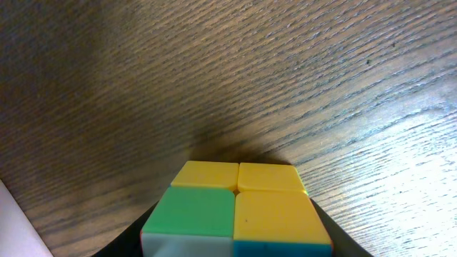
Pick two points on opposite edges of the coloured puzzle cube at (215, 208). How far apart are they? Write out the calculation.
Real span: about 4.8 cm
Edges: (155, 208), (313, 208)
Apparent span = 313 - 155 = 158 px
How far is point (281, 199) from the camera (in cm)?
7.5
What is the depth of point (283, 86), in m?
0.096
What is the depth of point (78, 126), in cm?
11.2
